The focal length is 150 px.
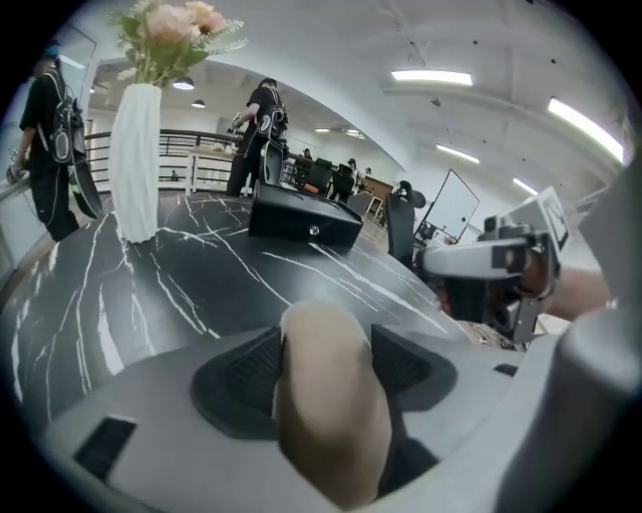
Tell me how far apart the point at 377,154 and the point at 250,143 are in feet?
15.27

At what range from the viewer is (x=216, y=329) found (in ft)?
0.38

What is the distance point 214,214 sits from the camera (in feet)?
0.91

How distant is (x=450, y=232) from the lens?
2357 mm

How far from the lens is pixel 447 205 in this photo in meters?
2.00

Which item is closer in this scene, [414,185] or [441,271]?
[441,271]

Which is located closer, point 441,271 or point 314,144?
point 441,271

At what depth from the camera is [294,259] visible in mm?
254

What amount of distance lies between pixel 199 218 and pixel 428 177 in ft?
19.02

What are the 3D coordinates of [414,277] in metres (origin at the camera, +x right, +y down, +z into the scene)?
(0.250, 0.062, 0.378)

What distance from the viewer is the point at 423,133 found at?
11.015 ft

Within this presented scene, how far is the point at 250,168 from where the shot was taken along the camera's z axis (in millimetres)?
1289

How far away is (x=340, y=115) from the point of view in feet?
8.48

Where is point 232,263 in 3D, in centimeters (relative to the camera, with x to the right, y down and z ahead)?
(-12.8, 1.2, 19.3)

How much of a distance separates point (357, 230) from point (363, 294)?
0.17m

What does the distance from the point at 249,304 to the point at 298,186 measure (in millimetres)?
3234

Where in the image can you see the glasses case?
(330, 401)

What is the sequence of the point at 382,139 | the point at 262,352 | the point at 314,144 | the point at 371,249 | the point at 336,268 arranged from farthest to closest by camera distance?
the point at 314,144 > the point at 382,139 > the point at 371,249 > the point at 336,268 > the point at 262,352
